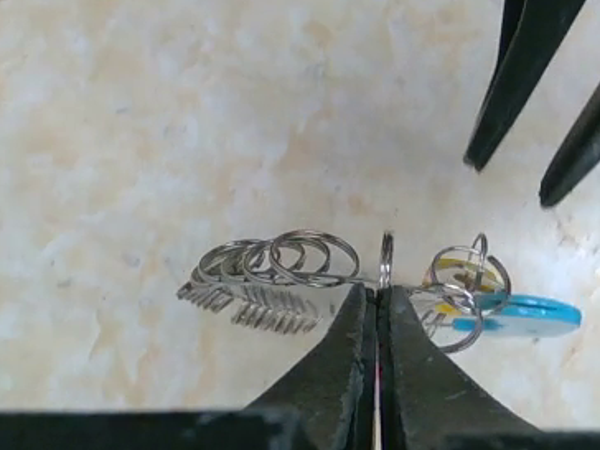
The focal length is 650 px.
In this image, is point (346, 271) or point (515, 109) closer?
point (515, 109)

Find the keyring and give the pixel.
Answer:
(282, 269)

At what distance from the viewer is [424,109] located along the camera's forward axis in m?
0.381

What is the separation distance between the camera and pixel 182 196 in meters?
0.381

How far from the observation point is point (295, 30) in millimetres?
400

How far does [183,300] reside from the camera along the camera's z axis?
0.364 m

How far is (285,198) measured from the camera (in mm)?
375

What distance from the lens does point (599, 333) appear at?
34.2cm

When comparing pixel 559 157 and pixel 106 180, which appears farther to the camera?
pixel 106 180

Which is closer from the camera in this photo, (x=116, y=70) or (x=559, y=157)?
(x=559, y=157)

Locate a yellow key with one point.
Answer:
(464, 271)

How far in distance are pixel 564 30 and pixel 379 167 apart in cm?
24.7

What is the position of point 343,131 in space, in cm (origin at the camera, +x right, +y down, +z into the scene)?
(2.7, -5.6, 38.2)

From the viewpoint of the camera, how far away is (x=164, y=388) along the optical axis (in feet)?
1.170

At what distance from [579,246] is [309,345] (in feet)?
0.537

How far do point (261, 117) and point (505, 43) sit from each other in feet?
0.771

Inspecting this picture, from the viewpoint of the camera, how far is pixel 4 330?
371 mm

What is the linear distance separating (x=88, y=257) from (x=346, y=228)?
0.146 m

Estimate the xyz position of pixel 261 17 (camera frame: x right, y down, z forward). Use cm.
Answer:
(-2.3, -12.9, 40.4)
